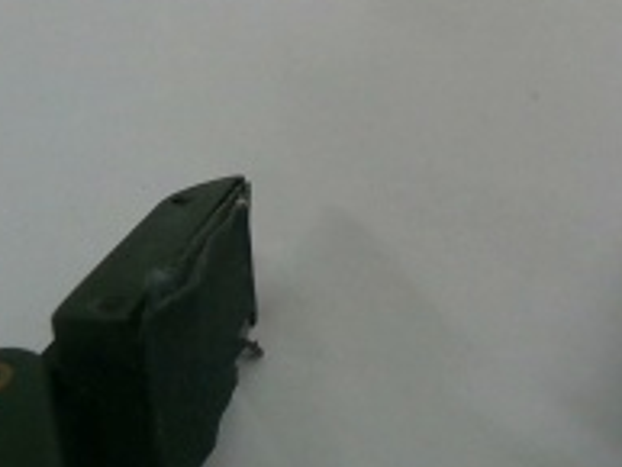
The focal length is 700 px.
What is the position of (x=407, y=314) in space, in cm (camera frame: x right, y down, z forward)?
(1.6, 1.3, 11.1)

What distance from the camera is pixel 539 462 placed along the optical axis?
0.328 feet

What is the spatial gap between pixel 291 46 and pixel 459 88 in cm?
3.4

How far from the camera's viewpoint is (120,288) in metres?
0.068

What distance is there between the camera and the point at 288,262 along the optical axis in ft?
0.386

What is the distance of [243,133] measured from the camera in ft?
0.423

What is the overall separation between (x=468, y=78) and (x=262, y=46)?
40 millimetres

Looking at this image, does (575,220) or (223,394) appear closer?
(223,394)

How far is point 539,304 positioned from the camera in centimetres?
10.9

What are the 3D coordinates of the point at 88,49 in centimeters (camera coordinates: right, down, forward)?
(-4.2, -3.6, 14.1)

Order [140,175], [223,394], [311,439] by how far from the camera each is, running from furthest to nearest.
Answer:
[140,175] → [311,439] → [223,394]

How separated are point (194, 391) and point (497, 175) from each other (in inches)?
2.64

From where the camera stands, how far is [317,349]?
0.111 metres

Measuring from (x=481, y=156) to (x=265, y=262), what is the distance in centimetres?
4.1

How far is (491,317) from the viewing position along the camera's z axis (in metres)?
0.109

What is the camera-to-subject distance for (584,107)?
0.121 m

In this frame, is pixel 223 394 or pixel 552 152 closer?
pixel 223 394

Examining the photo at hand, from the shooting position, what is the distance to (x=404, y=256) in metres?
0.115

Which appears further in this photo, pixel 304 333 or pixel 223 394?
pixel 304 333

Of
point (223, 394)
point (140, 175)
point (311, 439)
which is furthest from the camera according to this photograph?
point (140, 175)

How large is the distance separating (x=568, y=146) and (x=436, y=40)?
0.110ft

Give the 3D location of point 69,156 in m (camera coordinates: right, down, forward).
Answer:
(-0.042, -0.014, 0.131)

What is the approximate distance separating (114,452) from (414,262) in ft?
0.197
